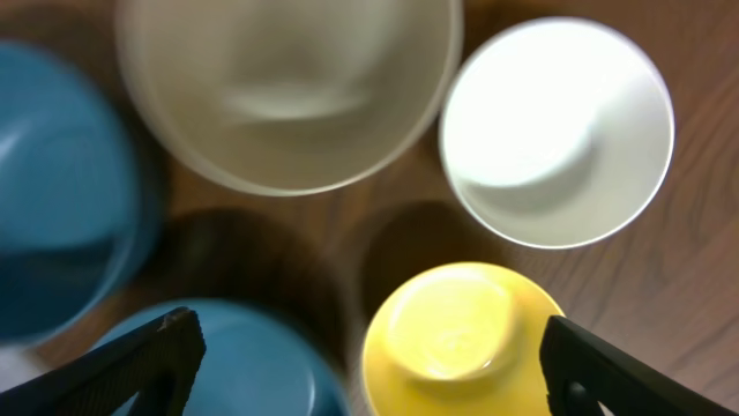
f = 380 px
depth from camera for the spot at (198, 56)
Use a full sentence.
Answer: The estimated depth of the spot at (198, 56) from the camera is 24.1 cm.
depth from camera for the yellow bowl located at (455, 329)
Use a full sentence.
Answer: The estimated depth of the yellow bowl located at (455, 329) from the camera is 25.1 cm.
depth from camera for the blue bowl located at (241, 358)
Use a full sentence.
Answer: The estimated depth of the blue bowl located at (241, 358) from the camera is 26.3 cm.
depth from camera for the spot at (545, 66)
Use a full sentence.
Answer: The estimated depth of the spot at (545, 66) from the camera is 22.6 cm.
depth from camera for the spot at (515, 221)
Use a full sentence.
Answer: The estimated depth of the spot at (515, 221) from the camera is 23.7 cm.
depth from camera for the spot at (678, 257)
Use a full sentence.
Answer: The estimated depth of the spot at (678, 257) from the camera is 24.4 cm.
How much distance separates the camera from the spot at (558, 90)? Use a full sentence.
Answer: The spot at (558, 90) appears at a camera distance of 23.9 cm.
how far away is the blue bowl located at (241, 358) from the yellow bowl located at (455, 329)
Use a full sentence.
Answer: From the yellow bowl located at (455, 329) to the blue bowl located at (241, 358) it is 15.0 cm.
